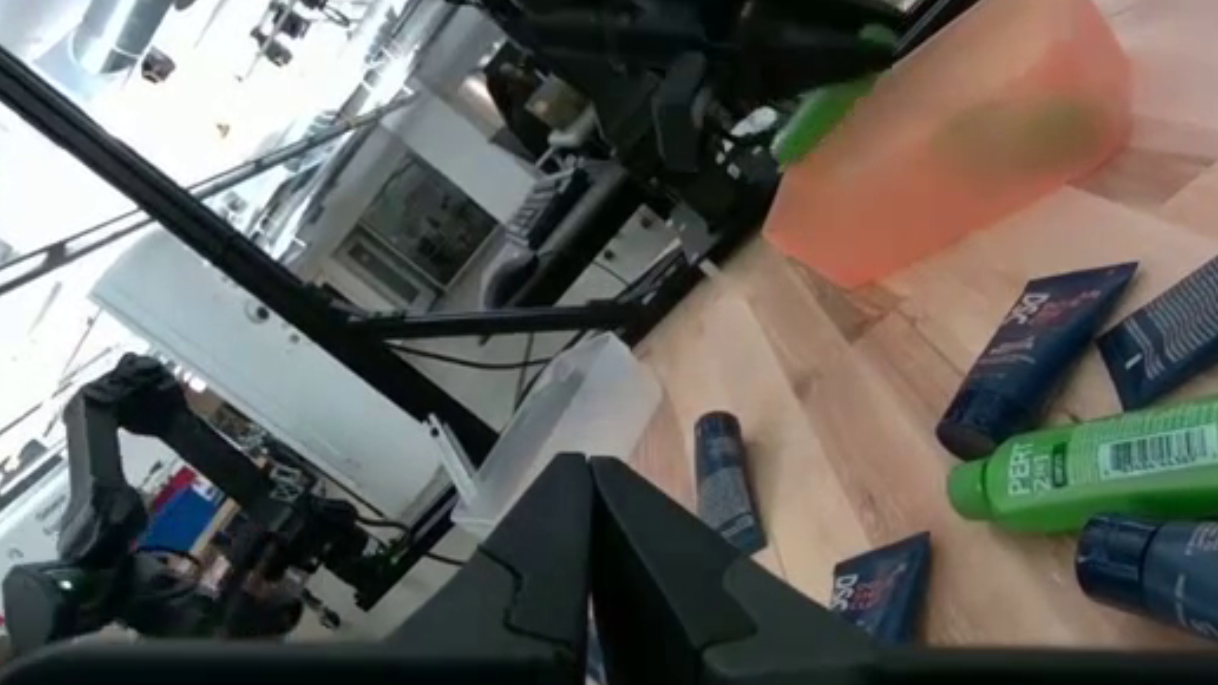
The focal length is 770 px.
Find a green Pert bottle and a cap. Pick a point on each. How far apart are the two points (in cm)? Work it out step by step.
Green Pert bottle: at (1167, 461), depth ≈ 22.5 cm
Cap: at (1115, 537), depth ≈ 22.3 cm
Difference across the image ≈ 2.8 cm
Depth difference = 22.5 − 22.3 = 0.2 cm
Straight-line distance = √(difference across the image² + depth difference²) = √(2.8² + 0.2²) = 2.8 cm
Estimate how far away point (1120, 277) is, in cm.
30.9
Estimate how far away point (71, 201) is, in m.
4.155
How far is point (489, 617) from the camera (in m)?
0.061
